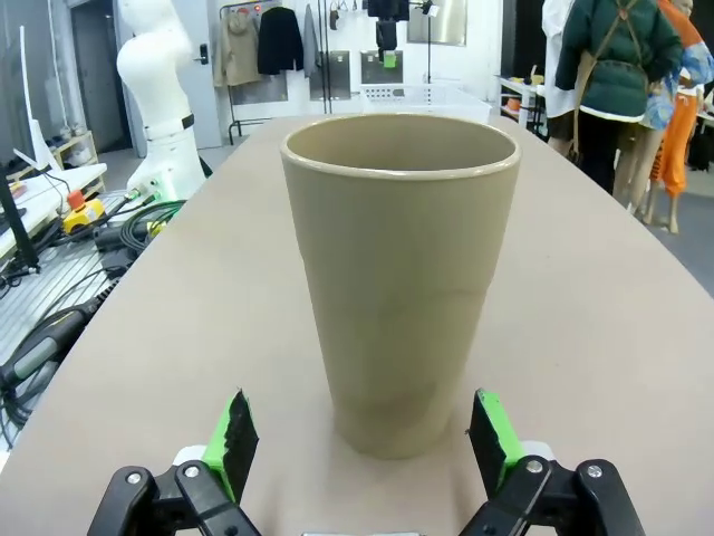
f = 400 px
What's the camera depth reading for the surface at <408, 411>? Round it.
Roughly 17 centimeters.
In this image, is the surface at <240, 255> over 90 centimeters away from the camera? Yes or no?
no
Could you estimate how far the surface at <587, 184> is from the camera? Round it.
Roughly 53 centimeters from the viewpoint.
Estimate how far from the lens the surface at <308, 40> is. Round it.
324 centimeters from the camera.
